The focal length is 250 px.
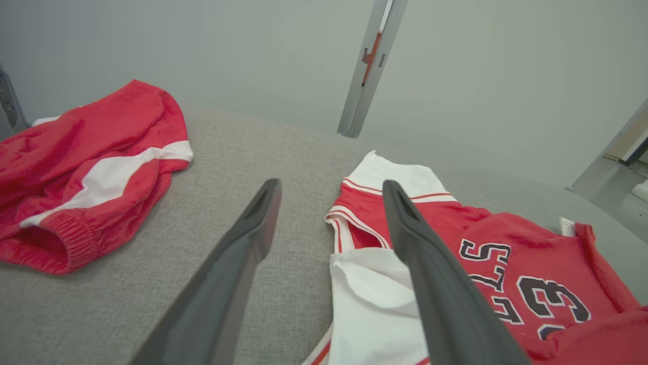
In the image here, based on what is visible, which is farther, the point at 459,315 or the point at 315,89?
the point at 315,89

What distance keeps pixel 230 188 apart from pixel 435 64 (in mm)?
690

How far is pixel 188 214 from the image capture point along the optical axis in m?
0.229

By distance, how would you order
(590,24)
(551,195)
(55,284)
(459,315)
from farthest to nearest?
(590,24) > (551,195) > (55,284) > (459,315)

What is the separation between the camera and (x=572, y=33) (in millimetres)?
668

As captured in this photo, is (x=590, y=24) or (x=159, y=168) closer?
(x=159, y=168)

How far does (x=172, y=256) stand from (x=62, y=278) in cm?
7.1

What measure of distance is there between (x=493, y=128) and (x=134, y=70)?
3.674 ft

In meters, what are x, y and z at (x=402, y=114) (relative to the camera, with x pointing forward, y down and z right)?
(0.783, -0.189, 0.252)

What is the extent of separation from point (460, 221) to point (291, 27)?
0.606m

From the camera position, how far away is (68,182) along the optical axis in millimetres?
212

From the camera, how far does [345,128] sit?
80.1cm

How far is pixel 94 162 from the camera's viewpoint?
21.3 centimetres

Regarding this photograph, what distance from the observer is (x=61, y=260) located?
165 millimetres

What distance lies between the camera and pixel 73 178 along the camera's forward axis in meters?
0.201

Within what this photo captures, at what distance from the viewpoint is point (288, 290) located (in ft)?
0.645

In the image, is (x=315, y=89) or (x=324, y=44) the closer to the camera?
(x=324, y=44)

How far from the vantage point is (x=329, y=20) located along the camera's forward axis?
0.631 m

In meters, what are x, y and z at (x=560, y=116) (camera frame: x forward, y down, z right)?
(0.809, -0.197, 0.807)

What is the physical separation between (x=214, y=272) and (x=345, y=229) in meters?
0.191

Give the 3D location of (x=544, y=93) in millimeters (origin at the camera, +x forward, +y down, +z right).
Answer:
(763, -258, 710)

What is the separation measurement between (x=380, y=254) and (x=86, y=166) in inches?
10.51

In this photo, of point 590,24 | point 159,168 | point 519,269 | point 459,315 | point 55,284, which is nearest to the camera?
point 459,315
